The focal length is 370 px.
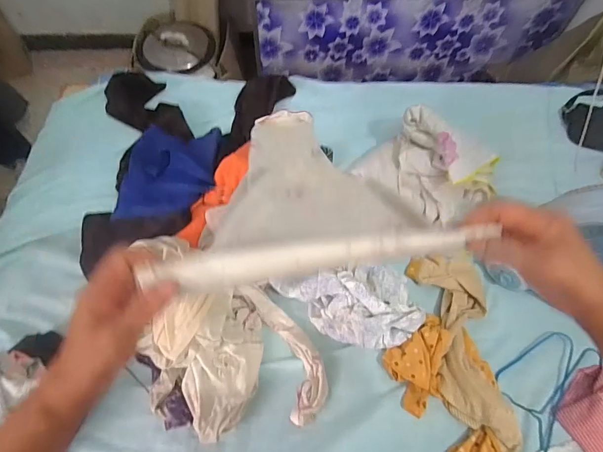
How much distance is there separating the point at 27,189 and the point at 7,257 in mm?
207

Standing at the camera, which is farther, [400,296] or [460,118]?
[460,118]

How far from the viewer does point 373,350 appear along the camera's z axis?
31.64 inches

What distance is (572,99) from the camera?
1151 millimetres

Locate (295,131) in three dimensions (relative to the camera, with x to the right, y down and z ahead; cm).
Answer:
(-1.2, -18.4, 72.9)

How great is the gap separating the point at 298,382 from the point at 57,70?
226.8 centimetres

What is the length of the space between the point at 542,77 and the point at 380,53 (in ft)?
2.069

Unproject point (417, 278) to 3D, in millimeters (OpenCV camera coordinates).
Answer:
(277, 124, 887)

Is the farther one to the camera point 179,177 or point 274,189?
point 179,177

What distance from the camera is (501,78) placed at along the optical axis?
1509 mm

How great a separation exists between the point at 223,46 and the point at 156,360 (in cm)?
154.9

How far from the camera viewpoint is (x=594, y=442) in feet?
2.386

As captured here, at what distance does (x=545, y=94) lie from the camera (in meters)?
1.189

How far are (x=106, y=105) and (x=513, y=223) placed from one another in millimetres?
1162

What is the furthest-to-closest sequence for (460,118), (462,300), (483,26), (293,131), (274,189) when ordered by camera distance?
(483,26), (460,118), (462,300), (293,131), (274,189)

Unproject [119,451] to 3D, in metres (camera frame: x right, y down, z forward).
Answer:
(-0.345, 0.429, 0.707)

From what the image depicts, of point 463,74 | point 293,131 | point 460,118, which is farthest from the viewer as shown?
point 463,74

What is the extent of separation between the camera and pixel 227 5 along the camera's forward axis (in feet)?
5.866

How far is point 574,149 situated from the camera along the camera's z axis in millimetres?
1032

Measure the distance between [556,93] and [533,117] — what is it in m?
0.100

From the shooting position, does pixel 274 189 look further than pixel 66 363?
Yes

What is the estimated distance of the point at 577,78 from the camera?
1210 mm

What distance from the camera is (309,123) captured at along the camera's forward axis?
0.759 meters
